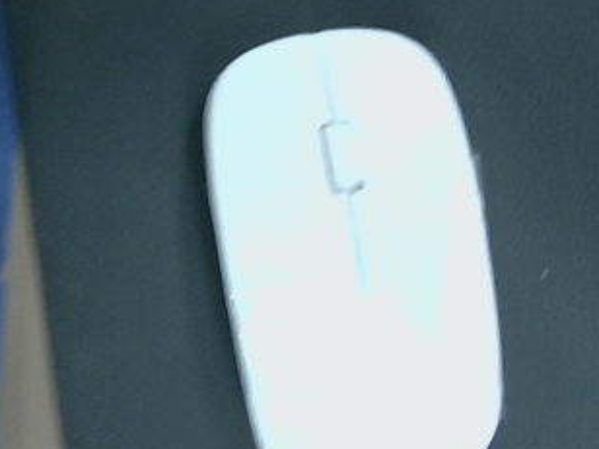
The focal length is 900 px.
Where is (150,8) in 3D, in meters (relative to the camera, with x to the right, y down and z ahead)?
(-0.032, -0.046, 0.189)

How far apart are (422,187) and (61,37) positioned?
0.085m

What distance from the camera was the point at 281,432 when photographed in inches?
8.37

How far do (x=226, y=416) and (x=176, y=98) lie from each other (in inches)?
2.98

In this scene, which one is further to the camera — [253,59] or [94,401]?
[94,401]

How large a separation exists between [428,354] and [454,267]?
2.1 centimetres

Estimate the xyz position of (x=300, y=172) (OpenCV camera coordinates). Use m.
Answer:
(0.000, -0.011, 0.196)

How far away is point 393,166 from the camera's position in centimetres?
19.8

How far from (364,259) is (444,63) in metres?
0.047

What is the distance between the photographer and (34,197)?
7.83 inches

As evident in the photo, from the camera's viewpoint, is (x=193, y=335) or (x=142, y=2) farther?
(x=193, y=335)

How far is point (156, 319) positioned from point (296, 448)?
4.4cm

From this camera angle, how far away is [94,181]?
198mm

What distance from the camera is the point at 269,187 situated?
19.7cm

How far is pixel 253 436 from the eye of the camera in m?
0.218

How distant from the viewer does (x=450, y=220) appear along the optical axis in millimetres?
204

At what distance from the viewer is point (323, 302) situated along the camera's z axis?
20.4 centimetres

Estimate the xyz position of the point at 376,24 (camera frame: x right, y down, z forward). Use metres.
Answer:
(0.017, -0.044, 0.193)

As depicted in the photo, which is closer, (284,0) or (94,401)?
(284,0)

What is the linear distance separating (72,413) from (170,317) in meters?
0.033

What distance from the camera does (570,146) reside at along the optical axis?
206mm
